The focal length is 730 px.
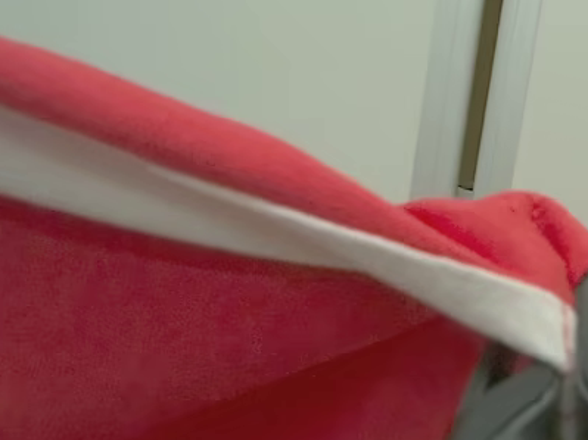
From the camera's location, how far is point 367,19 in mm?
620

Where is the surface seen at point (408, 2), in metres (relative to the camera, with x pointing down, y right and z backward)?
(-0.180, 0.091, -0.603)

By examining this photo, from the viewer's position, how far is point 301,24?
64.7cm

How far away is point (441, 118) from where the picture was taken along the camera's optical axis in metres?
0.593

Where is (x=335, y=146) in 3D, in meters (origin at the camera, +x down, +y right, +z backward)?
(-0.062, 0.034, -0.633)

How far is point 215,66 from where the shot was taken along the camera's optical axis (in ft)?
2.243

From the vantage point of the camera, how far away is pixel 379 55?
2.023 feet

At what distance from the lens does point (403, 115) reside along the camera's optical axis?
0.609 m

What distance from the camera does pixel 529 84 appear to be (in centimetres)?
56.5

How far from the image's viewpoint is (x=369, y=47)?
621 millimetres

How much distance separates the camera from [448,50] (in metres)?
0.587
